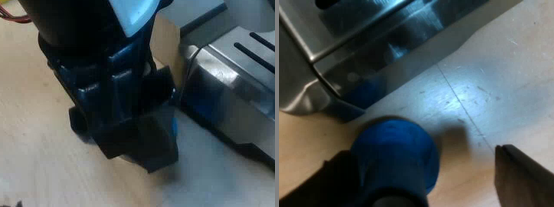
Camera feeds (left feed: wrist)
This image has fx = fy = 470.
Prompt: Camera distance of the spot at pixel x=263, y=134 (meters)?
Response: 0.30 meters

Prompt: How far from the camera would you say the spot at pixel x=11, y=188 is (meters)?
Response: 0.32 meters

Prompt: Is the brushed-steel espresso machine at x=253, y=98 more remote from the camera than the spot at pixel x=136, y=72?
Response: Yep

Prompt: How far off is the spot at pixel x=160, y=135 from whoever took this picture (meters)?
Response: 0.26 meters

